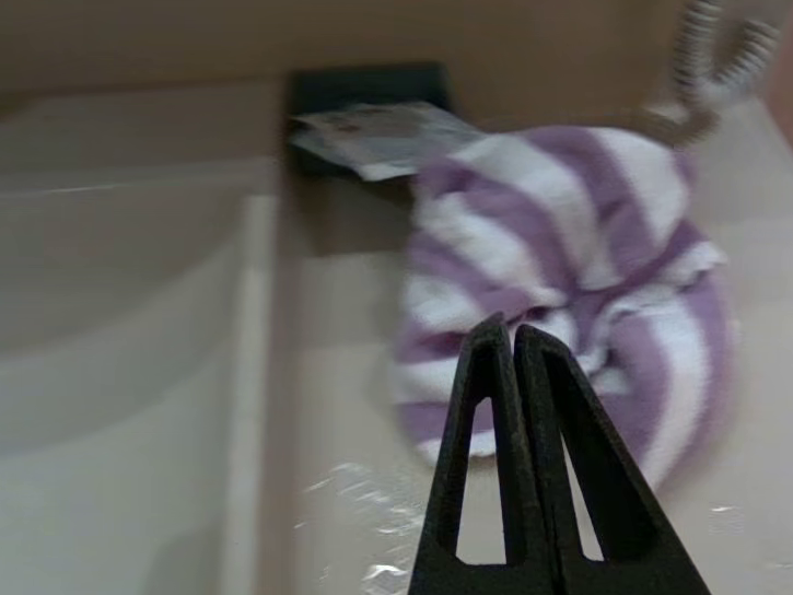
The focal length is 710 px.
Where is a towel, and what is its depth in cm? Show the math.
Pixel: (558, 242)
Opposite edges: (405, 283), (727, 317)
Size in pixels = √((727 − 405)² + (317 − 283)²) = 324 px
Physical size ≈ 16.5 cm
Depth = focal length × physical size ÷ size in pixels = 710 × 16.5 ÷ 324 = 36.2 cm
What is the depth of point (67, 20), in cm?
42.7
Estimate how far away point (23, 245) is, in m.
0.427
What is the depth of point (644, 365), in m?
0.335
